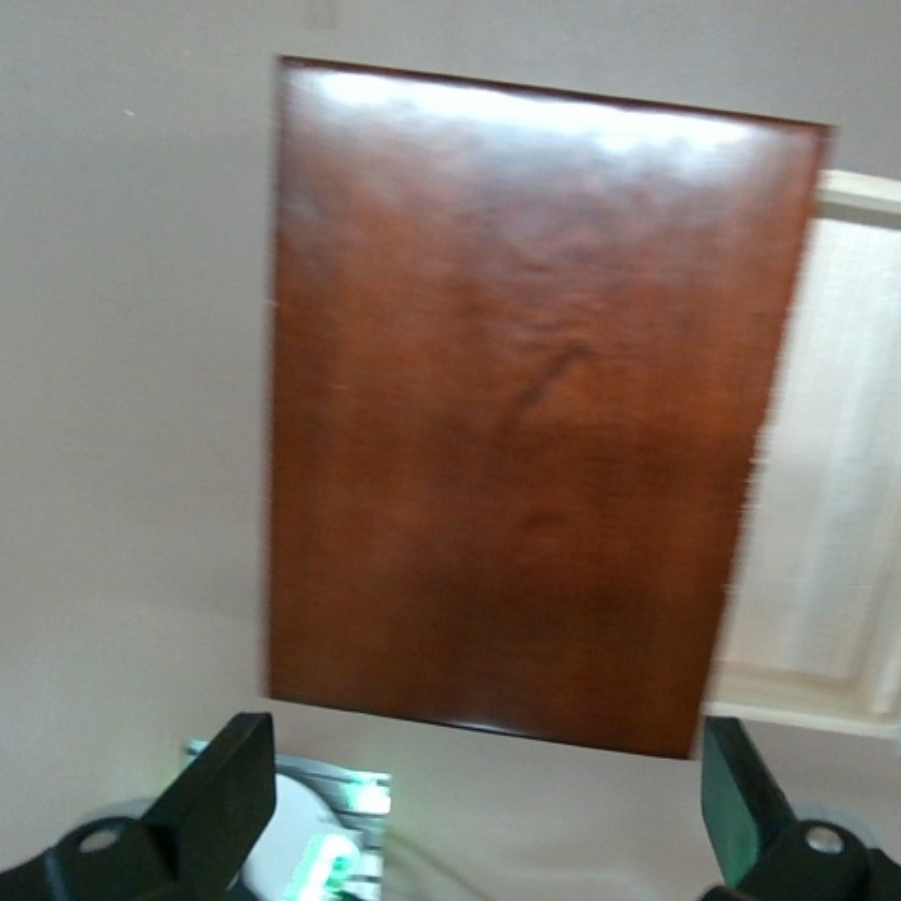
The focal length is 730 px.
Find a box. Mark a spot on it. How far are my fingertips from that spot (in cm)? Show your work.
Where the fingertips would meet: at (491, 733), depth ≈ 16.4 cm
Box: at (532, 395), depth ≈ 36.4 cm
Ahead = object depth - fingertip depth = 36.4 - 16.4 = 20.0 cm
Right of the fingertips ≈ 0.8 cm
Down from the fingertips ≈ -9.4 cm
Straight-line distance = √(ahead² + right² + down²) = √(20.0² + 0.8² + (-9.4)²) = 22.1 cm
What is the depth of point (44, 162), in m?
0.552
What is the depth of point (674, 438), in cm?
36.5
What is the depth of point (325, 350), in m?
0.365
